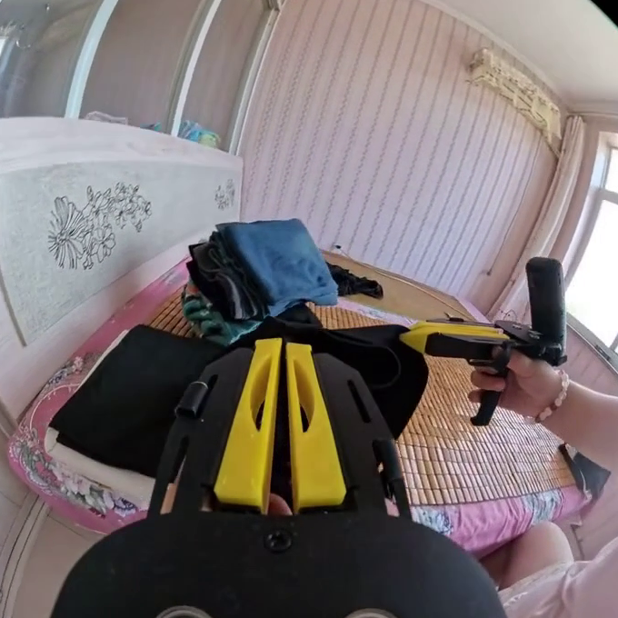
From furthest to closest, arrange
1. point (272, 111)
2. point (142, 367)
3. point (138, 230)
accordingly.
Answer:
point (272, 111)
point (138, 230)
point (142, 367)

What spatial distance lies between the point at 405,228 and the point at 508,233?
1205 mm

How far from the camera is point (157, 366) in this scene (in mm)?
440

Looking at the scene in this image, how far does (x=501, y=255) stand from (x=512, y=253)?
161mm

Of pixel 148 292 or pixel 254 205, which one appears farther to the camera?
pixel 254 205

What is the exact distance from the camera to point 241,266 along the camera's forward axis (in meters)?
0.620

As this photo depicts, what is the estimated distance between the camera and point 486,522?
1.649 ft

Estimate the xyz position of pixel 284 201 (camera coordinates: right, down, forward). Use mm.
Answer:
(-218, -1002, 2270)

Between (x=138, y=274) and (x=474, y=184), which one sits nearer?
(x=138, y=274)

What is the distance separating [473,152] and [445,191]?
50.4cm

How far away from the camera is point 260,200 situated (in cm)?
227.0

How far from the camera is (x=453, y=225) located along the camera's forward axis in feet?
7.380

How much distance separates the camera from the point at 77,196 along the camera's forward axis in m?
0.483

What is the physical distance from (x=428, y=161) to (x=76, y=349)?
2699 mm

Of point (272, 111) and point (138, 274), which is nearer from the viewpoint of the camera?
point (138, 274)

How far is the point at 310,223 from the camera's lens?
7.656 feet

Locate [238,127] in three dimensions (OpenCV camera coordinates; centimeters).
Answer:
(-55.7, -155.5, 183.3)

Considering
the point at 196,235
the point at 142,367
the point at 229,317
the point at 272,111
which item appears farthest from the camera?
the point at 272,111

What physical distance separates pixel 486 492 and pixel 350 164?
2381mm

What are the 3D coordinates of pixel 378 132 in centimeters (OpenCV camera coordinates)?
(61.7, -153.4, 190.4)

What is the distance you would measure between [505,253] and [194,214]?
2.955 m

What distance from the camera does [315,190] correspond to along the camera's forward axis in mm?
2207

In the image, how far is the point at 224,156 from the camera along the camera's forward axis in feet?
4.815
